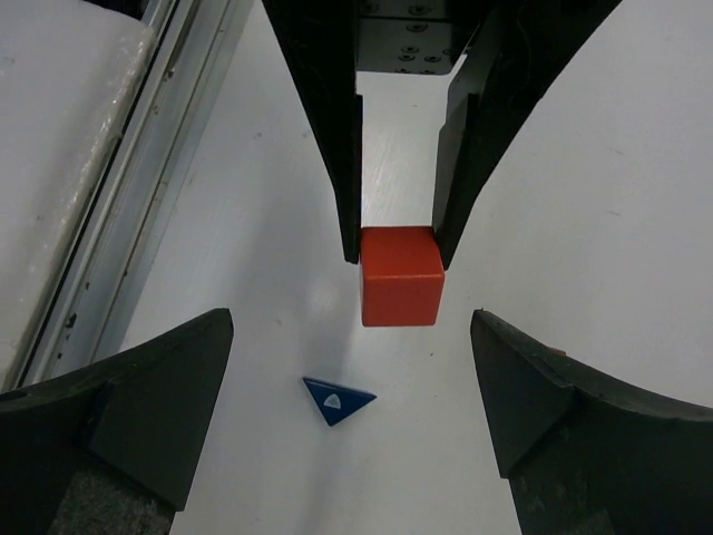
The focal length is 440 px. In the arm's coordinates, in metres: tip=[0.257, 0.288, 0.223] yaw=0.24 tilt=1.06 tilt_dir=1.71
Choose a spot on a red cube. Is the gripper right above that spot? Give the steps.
Red cube: pixel (402, 266)
Where the gripper would land: (312, 334)
Error right in the picture ≈ 0.020 m
Error up in the picture ≈ 0.020 m
Picture right, in the arm's axes = (cos(yaw), sin(yaw)) = (cos(0.24), sin(0.24)) = (0.971, 0.238)
Picture up, in the arm's axes = (-sin(yaw), cos(yaw)) = (-0.238, 0.971)
Move = error right × picture right + error up × picture up = 0.020 × (0.971, 0.238) + 0.020 × (-0.238, 0.971) = (0.015, 0.024) m
Target = tip + move = (0.257, 0.288) + (0.015, 0.024) = (0.272, 0.312) m
Distance to move = √(0.015² + 0.024²) = 0.028 m
Lined up (within 0.02 m)? 0.028 ≥ 0.02, so no
